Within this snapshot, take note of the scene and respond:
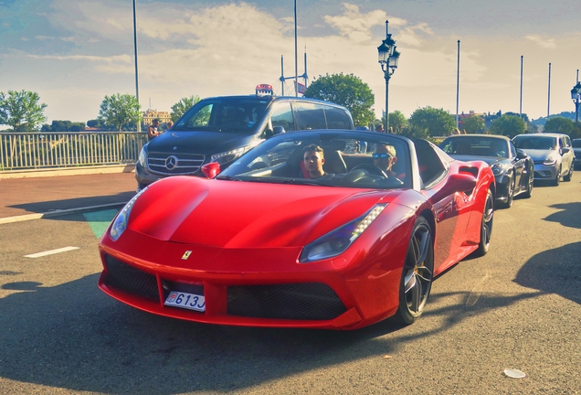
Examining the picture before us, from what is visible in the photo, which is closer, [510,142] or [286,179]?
[286,179]

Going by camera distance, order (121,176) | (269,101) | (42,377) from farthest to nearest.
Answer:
(121,176), (269,101), (42,377)

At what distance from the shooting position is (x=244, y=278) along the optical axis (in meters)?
3.23

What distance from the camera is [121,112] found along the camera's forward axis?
1168 inches

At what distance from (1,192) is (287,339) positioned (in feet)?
37.1

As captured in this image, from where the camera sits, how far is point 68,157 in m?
19.3

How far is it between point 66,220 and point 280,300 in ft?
20.9

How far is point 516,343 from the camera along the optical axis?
3703 mm

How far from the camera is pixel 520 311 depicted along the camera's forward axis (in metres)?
4.41

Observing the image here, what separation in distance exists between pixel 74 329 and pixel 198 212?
1059mm

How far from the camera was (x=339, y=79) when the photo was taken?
78.9 meters

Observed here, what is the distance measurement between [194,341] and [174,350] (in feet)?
0.59

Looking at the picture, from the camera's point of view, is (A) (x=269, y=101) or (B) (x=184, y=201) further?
(A) (x=269, y=101)

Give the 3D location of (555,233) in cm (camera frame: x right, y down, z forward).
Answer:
(349, 47, 800)

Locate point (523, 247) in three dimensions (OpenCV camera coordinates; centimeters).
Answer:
(269, 57, 699)

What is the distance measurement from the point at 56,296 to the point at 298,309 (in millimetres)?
2184

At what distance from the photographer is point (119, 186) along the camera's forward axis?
1534 cm

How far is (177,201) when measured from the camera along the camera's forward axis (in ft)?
13.2

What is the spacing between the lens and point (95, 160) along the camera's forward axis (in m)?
20.3

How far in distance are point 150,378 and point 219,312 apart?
49 cm

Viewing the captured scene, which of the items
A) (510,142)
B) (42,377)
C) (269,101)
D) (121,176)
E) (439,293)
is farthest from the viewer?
(121,176)

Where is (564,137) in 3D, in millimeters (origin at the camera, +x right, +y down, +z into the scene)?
(8669, -1896, 19250)

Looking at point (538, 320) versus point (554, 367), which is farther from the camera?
point (538, 320)
